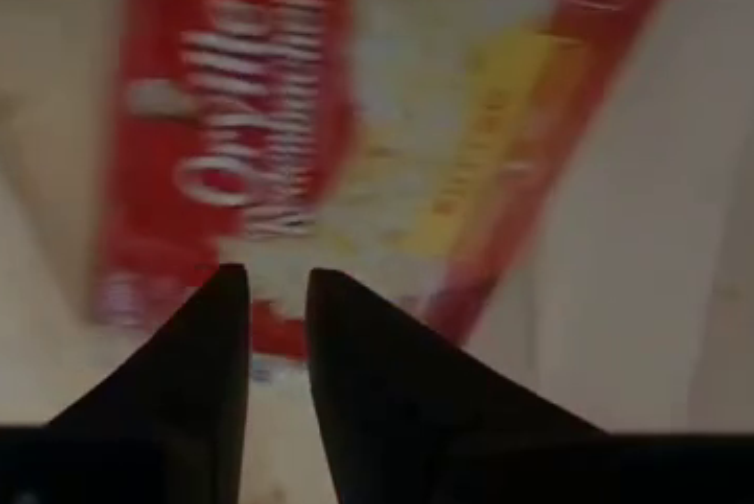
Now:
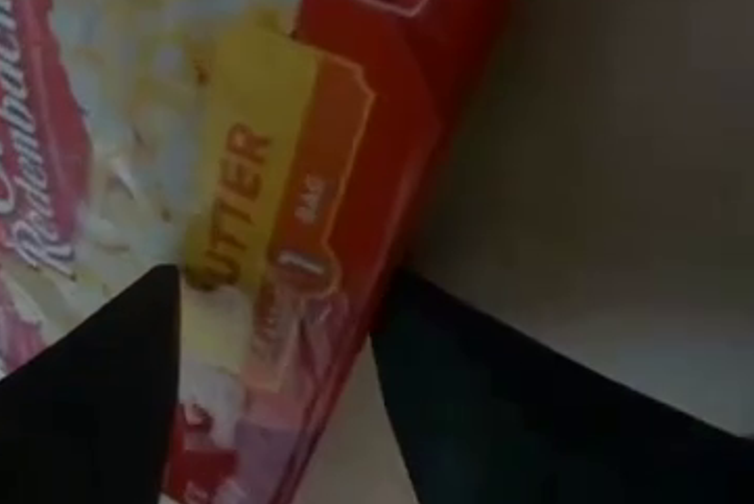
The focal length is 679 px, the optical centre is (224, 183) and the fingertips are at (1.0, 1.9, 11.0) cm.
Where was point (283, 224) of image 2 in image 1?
[512, 144]
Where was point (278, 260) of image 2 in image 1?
[501, 168]
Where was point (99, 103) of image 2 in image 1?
[384, 98]
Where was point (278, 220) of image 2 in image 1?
[510, 142]
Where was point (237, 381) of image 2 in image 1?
[446, 261]
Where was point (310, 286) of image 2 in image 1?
[520, 178]
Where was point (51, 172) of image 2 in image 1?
[315, 159]
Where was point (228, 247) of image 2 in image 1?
[465, 171]
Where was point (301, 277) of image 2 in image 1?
[514, 174]
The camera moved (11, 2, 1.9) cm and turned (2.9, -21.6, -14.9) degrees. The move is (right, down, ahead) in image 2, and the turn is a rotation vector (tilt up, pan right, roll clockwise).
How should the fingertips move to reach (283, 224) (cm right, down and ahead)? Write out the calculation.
Match in image 1: (512, 144)
Lens distortion: small
Corrected for the turn = (512, 144) rotated by (-2.9, 21.6, 14.9) degrees = (886, 310)
Parallax in x = 886 - 283 = 603 px
Pixels from centre = 886 - 224 = 662 px
Depth = (focal length · move right - pixels from centre · move ahead) / parallax = (679 · 11 - 662 · 1.9) / 603 = (7469 - 1257.8) / 603 = 6211.2 / 603 = 10.3 cm
Right of the camera = (x - centre x) · depth / focal length = (283 - 224) · 10.3 / 679 = 0.9 cm
Down from the camera = (y - centre y) · depth / focal length = (224 - 183) · 10.3 / 679 = 0.6 cm
From the fingertips = (right, down, depth) - fingertips = (0.9, 0.6, 10.3) - (1.0, 1.9, 11.0) = (-0.1, -1.3, -0.7) cm
Between the fingers? maybe
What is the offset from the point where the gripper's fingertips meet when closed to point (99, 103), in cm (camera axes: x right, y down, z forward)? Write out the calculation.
Match in image 1: (384, 98)
Lens distortion: small
Corrected for the turn = (384, 98) rotated by (-2.9, 21.6, 14.9) degrees = (709, 210)
Parallax in x = 709 - 99 = 610 px
Pixels from centre = 709 - 224 = 485 px
Depth = (focal length · move right - pixels from centre · move ahead) / parallax = (679 · 11 - 485 · 1.9) / 610 = (7469 - 921.5) / 610 = 6547.5 / 610 = 10.7 cm
Right of the camera = (x - centre x) · depth / focal length = (99 - 224) · 10.7 / 679 = -2.0 cm
Down from the camera = (y - centre y) · depth / focal length = (103 - 183) · 10.7 / 679 = -1.3 cm
From the fingertips = (right, down, depth) - fingertips = (-2.0, -1.3, 10.7) - (1.0, 1.9, 11.0) = (-3.0, -3.2, -0.3) cm
Between the fingers? no
